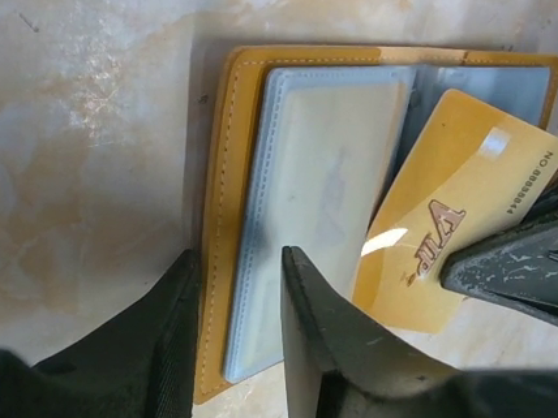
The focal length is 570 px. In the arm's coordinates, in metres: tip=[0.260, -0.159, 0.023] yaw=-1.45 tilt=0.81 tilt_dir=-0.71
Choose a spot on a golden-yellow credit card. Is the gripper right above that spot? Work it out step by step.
Golden-yellow credit card: pixel (450, 214)
Where the gripper would land: (237, 257)
Gap right in the image ≈ 0.081 m
Gap up in the image ≈ -0.004 m
Image right, in the arm's axes = (cos(yaw), sin(yaw)) = (cos(-1.45), sin(-1.45)) = (0.121, -0.993)
Image up, in the arm's axes = (-sin(yaw), cos(yaw)) = (0.993, 0.121)
Move = gap right × image right + gap up × image up = 0.081 × (0.121, -0.993) + (-0.004) × (0.993, 0.121) = (0.006, -0.081) m
New position = tip + move = (0.260, -0.159) + (0.006, -0.081) = (0.266, -0.240) m
Length of the move = √(0.006² + (-0.081)²) = 0.081 m
Lined up (within 0.02 m)? 0.081 ≥ 0.02, so no
